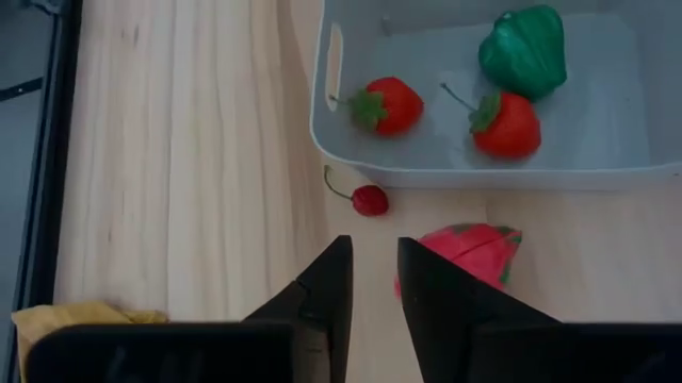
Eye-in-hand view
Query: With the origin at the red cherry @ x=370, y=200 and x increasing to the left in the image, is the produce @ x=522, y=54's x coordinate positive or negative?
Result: negative
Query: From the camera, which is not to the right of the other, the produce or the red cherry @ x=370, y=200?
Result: the red cherry
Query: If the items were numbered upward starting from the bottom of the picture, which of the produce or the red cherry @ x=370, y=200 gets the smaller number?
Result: the red cherry
